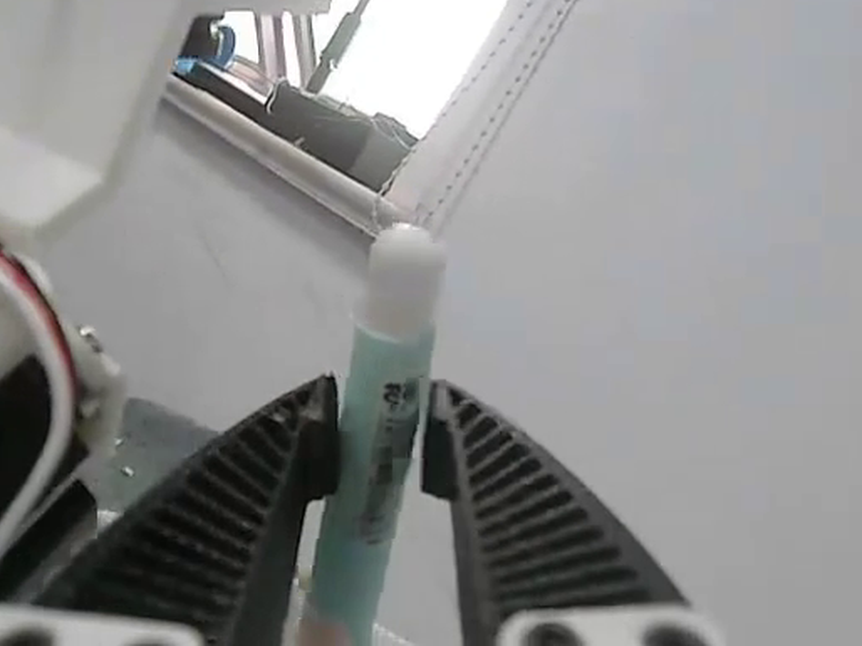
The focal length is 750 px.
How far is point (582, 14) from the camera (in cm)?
55.8
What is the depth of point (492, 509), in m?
0.09
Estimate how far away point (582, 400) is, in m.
0.46
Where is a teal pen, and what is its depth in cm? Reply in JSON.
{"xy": [386, 386], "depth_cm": 12.0}
